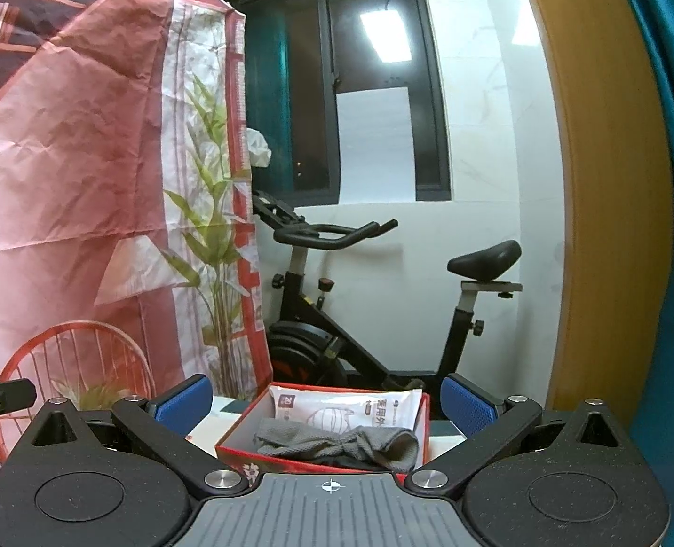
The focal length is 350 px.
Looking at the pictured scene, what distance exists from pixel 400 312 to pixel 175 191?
99.0cm

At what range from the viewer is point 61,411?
65 millimetres

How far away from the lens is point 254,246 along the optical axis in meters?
1.108

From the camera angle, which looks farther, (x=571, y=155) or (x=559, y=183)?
(x=559, y=183)

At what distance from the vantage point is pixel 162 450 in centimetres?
5.9

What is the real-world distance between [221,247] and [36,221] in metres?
0.561

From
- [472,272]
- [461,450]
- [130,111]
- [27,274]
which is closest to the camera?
[461,450]

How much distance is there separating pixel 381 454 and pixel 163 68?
942 millimetres

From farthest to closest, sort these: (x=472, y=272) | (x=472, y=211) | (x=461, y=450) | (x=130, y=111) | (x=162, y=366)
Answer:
(x=472, y=211), (x=472, y=272), (x=162, y=366), (x=130, y=111), (x=461, y=450)

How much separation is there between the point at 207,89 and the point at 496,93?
1.069 metres

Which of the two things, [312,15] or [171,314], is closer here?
[171,314]

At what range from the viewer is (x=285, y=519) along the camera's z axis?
4.5cm

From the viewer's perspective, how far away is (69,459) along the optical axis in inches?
1.85

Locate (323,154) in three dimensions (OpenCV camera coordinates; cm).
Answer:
(-6.3, -56.8, 161.7)

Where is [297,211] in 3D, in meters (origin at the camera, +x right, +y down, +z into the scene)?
(-0.175, -0.279, 1.552)

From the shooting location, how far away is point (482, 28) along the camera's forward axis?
3.713ft

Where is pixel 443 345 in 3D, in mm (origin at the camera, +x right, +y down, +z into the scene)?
(439, 291, 1384)

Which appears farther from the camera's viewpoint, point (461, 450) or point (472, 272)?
point (472, 272)

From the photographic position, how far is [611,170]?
597 mm

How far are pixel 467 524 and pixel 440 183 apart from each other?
60.18 inches

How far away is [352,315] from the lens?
148.5 cm

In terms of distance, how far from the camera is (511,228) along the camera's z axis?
1259mm

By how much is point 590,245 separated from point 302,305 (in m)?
0.933
